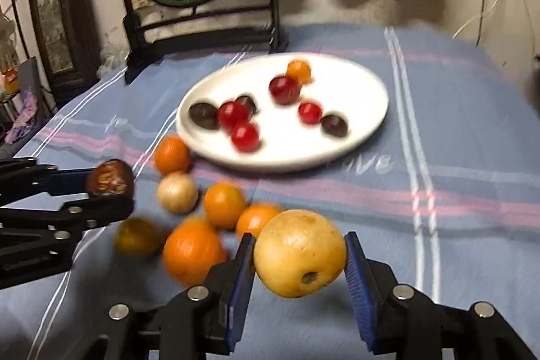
The breadth of the pale yellow round fruit is about 3.7 cm.
